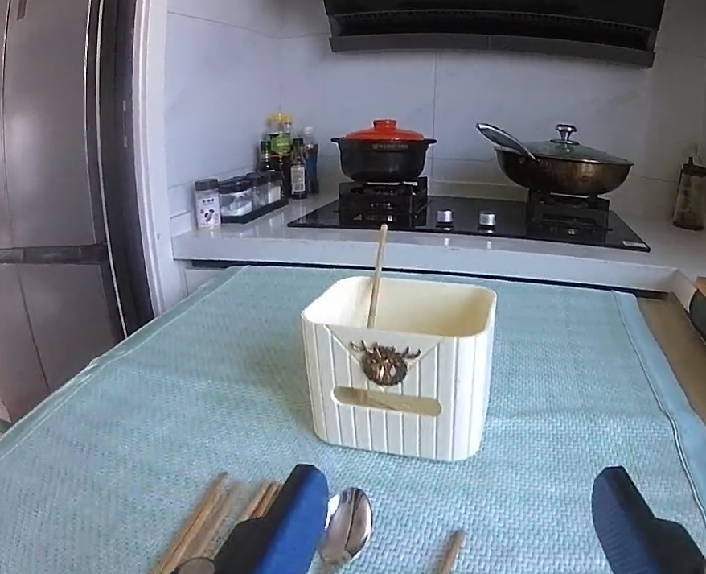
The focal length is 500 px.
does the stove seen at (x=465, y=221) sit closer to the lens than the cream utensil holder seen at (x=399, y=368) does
Nope.
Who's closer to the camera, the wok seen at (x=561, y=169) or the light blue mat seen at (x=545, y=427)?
Looks like the light blue mat.
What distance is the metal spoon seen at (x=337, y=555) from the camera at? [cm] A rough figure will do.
Around 31 cm.
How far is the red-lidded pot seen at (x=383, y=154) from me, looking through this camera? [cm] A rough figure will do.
108 cm from the camera.
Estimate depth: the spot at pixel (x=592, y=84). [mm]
Looks like 1157 mm.
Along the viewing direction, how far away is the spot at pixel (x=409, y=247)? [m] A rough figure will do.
Estimated at 0.87 m.
